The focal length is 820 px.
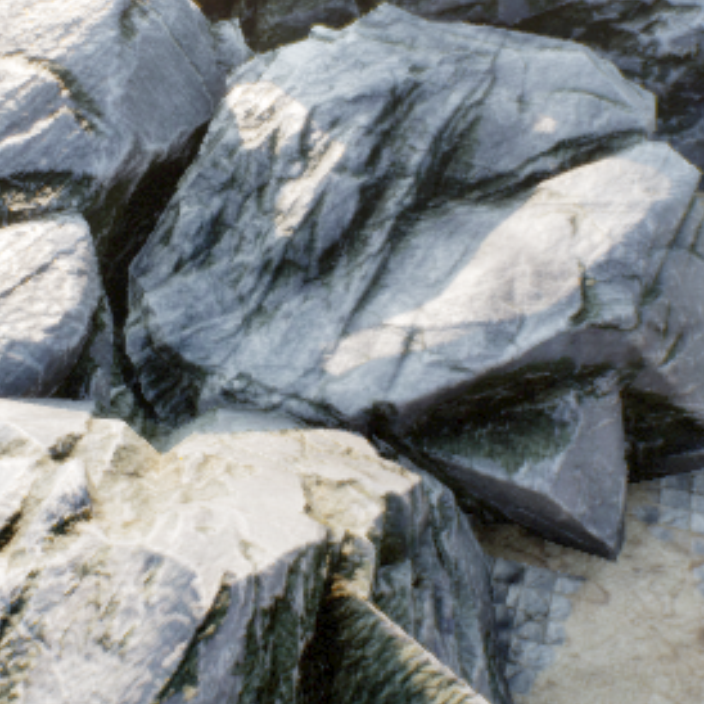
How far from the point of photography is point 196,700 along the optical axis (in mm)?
3438

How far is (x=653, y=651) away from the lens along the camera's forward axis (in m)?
7.32

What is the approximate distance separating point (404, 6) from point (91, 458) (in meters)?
10.6

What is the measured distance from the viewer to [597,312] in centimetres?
772

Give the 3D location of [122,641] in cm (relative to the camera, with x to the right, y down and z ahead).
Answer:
(-100, 121, 359)

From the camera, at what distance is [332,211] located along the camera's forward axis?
9049mm

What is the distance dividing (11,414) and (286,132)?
564 centimetres

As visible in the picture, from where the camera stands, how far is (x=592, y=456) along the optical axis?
7774 millimetres

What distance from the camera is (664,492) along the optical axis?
861 cm

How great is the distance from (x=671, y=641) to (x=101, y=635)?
5206 mm

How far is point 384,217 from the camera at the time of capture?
9065mm

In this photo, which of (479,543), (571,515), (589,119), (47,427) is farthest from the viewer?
(589,119)

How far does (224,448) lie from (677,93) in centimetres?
990

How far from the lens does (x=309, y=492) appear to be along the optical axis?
5664 millimetres

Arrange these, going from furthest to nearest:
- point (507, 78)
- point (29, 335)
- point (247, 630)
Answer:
point (507, 78)
point (29, 335)
point (247, 630)

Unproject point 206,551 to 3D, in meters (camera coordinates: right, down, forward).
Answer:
(-0.68, 0.88, 3.84)

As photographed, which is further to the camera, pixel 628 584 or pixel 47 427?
pixel 628 584

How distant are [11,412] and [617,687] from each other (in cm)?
499

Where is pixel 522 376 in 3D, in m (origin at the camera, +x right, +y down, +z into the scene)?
(1.43, 0.16, 7.72)

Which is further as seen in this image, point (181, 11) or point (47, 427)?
point (181, 11)

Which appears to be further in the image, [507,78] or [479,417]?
[507,78]

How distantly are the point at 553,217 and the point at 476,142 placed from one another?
1.65 metres

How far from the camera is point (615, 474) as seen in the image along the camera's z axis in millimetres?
7932
